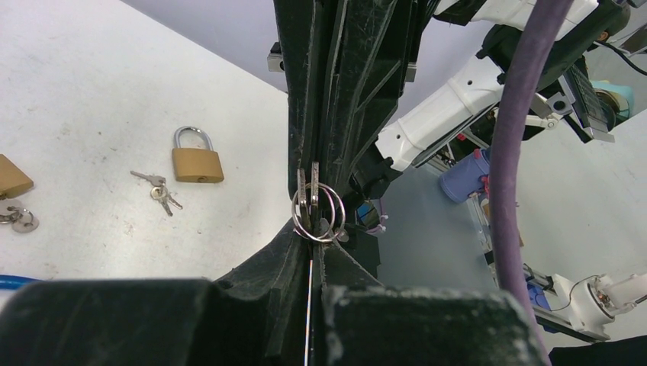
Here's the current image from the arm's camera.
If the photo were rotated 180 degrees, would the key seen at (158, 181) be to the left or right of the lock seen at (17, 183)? Left
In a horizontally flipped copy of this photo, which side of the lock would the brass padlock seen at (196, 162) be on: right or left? Left
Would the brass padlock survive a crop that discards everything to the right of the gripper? Yes
